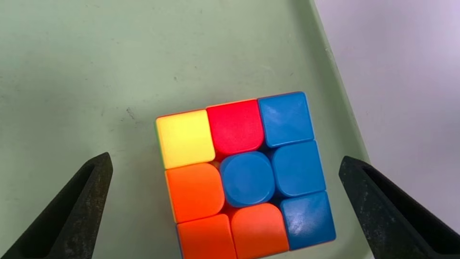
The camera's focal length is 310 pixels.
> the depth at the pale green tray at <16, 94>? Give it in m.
0.155
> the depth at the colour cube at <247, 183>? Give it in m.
0.107
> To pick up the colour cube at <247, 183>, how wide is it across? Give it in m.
0.055
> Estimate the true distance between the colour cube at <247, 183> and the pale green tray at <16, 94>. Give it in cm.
12.8
